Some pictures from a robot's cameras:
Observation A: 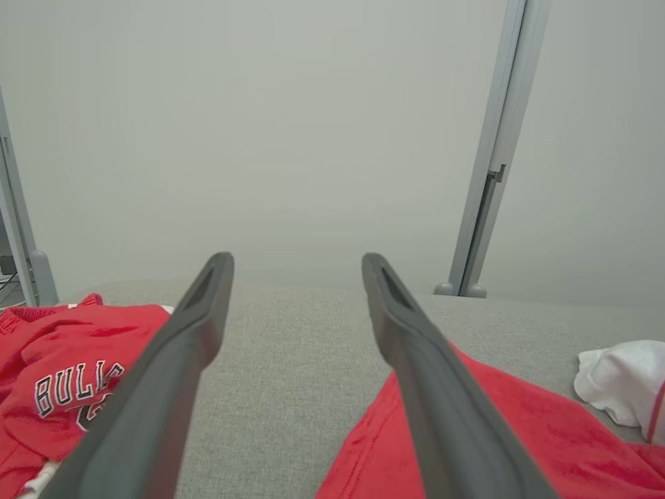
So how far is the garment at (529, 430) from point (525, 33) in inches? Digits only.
24.8
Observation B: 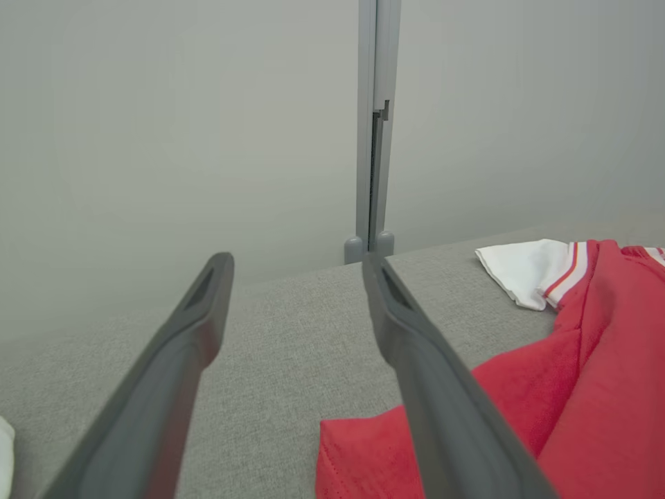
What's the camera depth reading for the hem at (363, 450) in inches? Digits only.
7.5
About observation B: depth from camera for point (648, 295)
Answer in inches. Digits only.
11.8
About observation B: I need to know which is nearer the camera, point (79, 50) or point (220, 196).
point (79, 50)
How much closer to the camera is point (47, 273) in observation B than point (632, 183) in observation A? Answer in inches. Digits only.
5.1
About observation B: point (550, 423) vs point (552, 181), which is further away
point (552, 181)
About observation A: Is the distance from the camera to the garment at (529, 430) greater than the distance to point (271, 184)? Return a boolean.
False
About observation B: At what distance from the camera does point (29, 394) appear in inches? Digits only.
9.9
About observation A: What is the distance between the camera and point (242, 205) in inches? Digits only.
27.6
